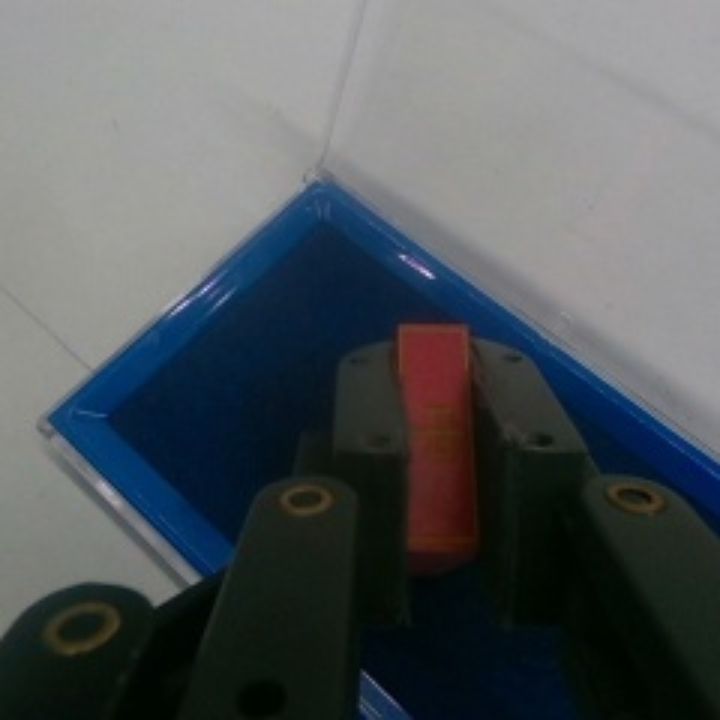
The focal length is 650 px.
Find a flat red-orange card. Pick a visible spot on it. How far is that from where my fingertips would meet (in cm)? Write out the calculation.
Where the fingertips would meet: pixel (422, 397), depth ≈ 11.2 cm
Flat red-orange card: pixel (433, 442), depth ≈ 9.4 cm
Ahead = object depth - fingertip depth = 9.4 - 11.2 = -1.8 cm
Right of the fingertips ≈ 0.0 cm
Down from the fingertips ≈ 0.5 cm
Total distance = √(ahead² + right² + down²) = √((-1.8)² + 0.0² + 0.5²) = 1.9 cm
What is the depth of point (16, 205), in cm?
17.2
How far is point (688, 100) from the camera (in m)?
0.193
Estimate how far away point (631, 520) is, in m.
0.067
